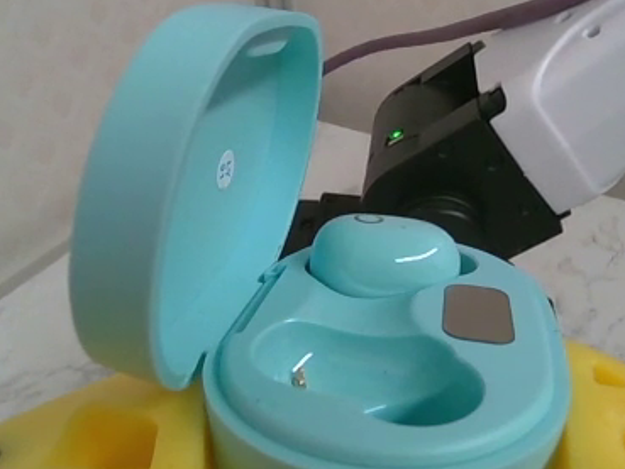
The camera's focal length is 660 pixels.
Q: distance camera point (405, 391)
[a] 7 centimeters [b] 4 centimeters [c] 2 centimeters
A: [a]
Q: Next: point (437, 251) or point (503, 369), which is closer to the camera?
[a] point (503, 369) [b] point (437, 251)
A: [a]
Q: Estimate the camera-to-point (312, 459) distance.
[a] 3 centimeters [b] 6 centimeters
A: [b]
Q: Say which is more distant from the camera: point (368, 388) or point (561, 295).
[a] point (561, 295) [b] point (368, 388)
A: [a]
